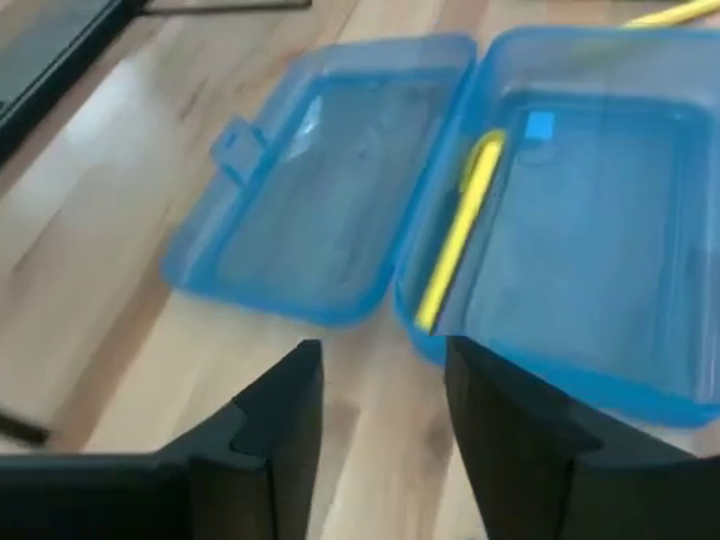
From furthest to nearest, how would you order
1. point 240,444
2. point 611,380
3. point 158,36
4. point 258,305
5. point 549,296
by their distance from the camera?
point 158,36 > point 258,305 > point 549,296 > point 611,380 > point 240,444

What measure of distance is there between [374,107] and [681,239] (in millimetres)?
205

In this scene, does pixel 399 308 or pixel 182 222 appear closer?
pixel 399 308

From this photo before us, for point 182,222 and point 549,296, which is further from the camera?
point 182,222

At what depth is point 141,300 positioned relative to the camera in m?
0.284

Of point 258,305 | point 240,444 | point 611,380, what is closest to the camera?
point 240,444

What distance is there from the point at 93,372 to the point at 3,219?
0.177m

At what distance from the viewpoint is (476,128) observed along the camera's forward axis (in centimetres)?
28.9

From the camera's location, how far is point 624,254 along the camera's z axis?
245 mm

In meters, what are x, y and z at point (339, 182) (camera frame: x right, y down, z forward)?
(-0.013, -0.056, 0.310)

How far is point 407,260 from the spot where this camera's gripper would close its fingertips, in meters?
0.122

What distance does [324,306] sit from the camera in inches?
10.03

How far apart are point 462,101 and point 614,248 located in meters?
0.112

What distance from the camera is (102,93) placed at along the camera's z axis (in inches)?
16.71

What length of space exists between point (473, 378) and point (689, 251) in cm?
20.7

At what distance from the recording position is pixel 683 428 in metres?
0.199

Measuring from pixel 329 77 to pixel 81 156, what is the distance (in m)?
0.207

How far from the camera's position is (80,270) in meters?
0.308

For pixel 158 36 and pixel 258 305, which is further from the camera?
pixel 158 36

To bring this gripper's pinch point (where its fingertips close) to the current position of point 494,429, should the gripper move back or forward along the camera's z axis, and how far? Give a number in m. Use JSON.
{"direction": "back", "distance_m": 0.030}

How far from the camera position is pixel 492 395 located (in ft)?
0.263

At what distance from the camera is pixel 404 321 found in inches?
8.75

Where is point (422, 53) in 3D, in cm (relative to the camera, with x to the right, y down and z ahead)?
(4.3, -15.0, 33.8)

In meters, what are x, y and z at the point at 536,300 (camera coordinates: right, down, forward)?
(0.085, 0.015, 0.238)

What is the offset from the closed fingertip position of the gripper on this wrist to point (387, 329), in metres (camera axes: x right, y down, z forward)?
(0.009, 0.010, 0.137)

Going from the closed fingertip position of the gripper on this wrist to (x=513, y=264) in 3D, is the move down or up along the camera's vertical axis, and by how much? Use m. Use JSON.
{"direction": "up", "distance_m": 0.023}

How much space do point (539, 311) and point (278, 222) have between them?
15.8 centimetres
